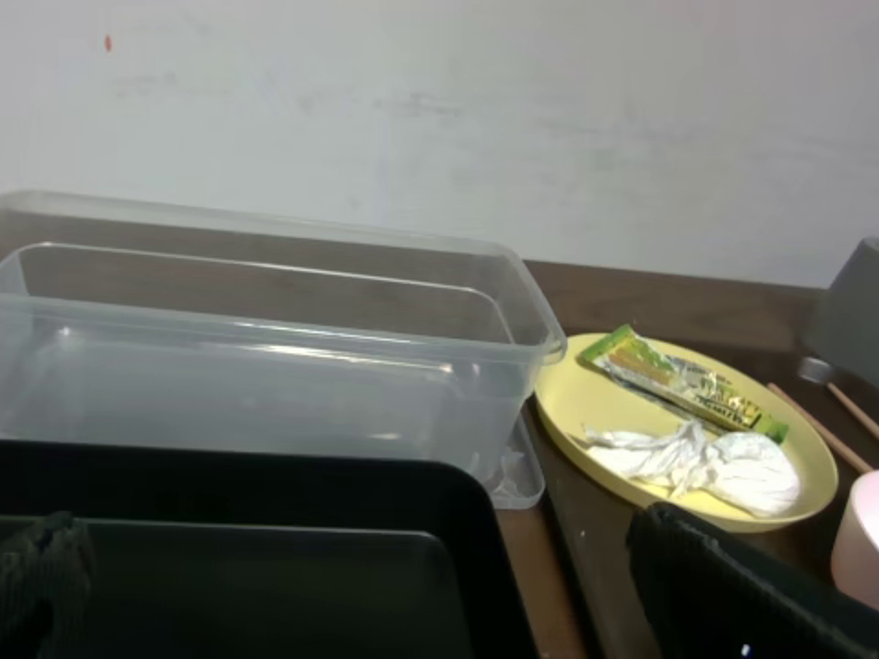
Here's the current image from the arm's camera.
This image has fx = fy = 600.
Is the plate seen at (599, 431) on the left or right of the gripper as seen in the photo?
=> In the photo, the plate seen at (599, 431) is found to the right of the gripper.
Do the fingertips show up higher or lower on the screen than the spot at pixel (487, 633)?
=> In the frame, the fingertips appear higher than the spot at pixel (487, 633).
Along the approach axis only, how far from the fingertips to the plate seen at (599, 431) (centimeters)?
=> In the gripper's forward direction, the gap from the tips to the plate seen at (599, 431) measures 25.3 centimeters.
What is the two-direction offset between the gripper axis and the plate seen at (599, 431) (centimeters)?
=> Aligning the claw with the plate seen at (599, 431) in the gripper's frame takes 16.1 centimeters right and 16.0 centimeters down.
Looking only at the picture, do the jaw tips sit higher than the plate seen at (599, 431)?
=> No.
